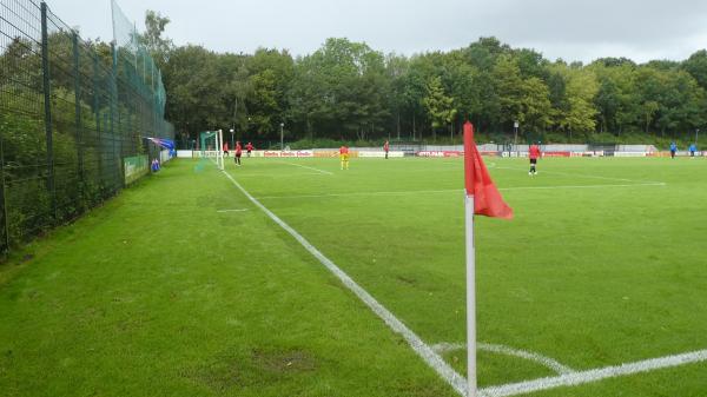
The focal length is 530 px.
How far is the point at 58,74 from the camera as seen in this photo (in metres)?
10.7

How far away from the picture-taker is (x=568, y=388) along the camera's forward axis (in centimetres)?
361

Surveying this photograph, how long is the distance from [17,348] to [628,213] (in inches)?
467

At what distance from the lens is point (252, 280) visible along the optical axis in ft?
20.7

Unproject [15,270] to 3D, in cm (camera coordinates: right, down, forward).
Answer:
(-440, 94, 698)

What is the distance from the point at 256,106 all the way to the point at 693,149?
57.7 m

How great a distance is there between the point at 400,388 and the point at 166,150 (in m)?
42.0

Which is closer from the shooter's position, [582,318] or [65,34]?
[582,318]

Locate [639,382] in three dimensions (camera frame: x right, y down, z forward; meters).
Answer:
(1.96, 1.26, 3.68)

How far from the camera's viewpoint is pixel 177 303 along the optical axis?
5461 millimetres

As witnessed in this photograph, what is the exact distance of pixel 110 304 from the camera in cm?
545

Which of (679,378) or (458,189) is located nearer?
(679,378)

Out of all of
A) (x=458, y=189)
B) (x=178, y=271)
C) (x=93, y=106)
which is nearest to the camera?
(x=178, y=271)

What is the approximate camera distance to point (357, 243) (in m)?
8.66

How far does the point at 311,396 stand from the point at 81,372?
5.66 feet

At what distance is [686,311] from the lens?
5.16 meters

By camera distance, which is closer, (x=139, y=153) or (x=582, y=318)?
(x=582, y=318)

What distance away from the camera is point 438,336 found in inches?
179

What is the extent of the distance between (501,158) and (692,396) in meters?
53.9

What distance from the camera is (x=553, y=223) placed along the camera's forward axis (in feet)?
35.4

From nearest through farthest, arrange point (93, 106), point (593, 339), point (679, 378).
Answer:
point (679, 378) < point (593, 339) < point (93, 106)

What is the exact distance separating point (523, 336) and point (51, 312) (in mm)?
4451

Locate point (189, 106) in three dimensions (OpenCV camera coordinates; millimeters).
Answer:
(-21512, -12028, 70000)
